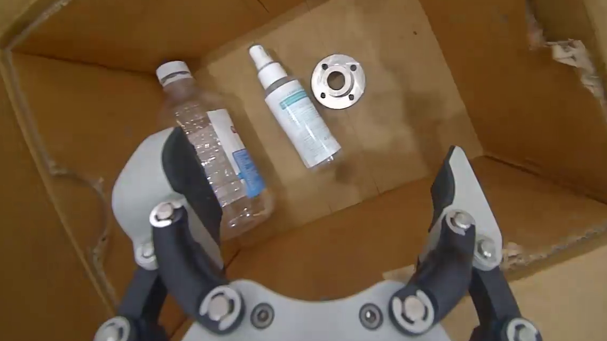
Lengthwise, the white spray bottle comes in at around 14 centimeters.
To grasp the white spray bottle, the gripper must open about 4 centimeters.
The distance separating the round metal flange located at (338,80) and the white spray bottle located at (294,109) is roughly 6 centimeters.
